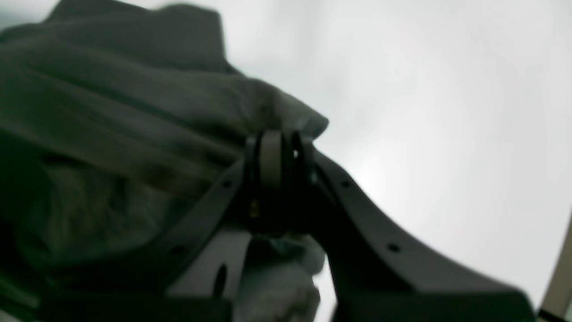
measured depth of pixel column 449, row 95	24 cm
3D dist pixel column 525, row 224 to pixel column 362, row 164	22 cm
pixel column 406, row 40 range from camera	23 cm
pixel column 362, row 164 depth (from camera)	22 cm
